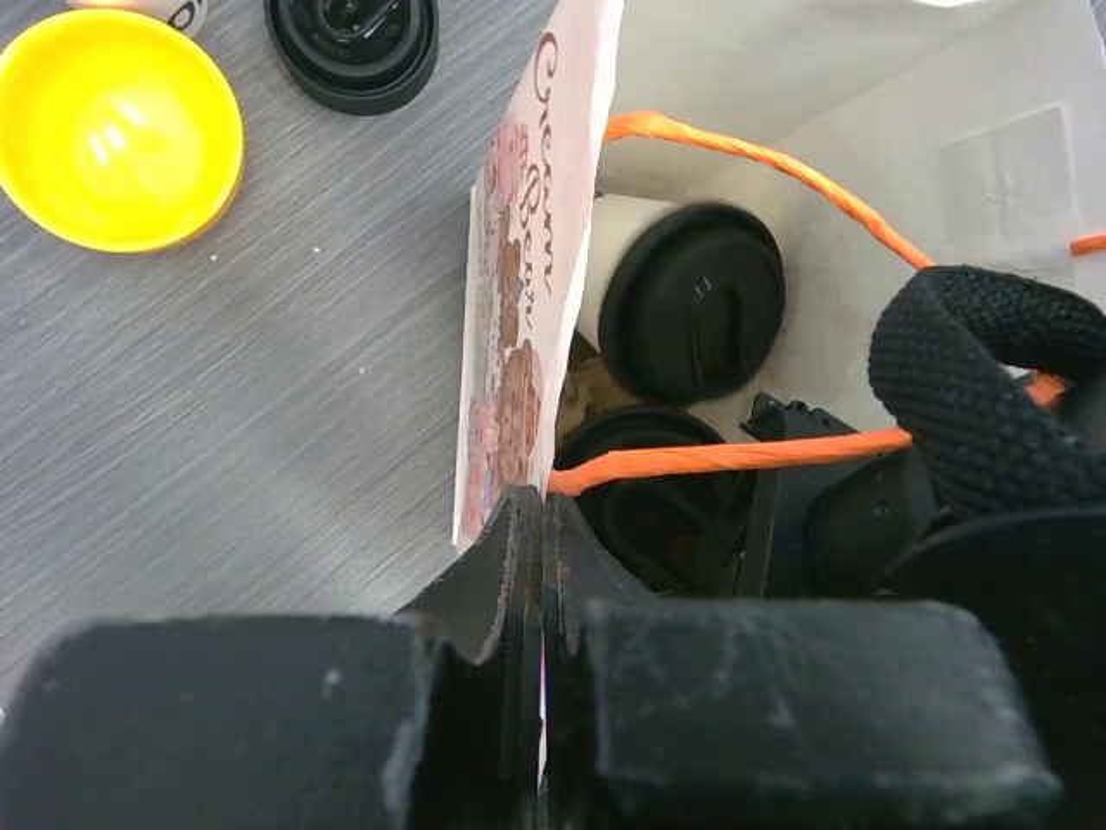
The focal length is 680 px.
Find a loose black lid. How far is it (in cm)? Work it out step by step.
Pixel: (355, 35)
Edges: (280, 57), (436, 57)
Apparent size = 436 − 280 = 156 px
Actual size ≈ 8.1 cm
Distance from the camera = focal length × actual size ÷ apparent size = 680 × 8.1 ÷ 156 = 35.3 cm
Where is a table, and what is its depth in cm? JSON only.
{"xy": [261, 433], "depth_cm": 38.6}
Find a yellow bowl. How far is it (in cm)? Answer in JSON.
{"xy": [113, 121], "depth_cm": 34.2}
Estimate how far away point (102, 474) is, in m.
0.372
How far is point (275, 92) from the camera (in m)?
0.379
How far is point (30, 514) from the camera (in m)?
0.367
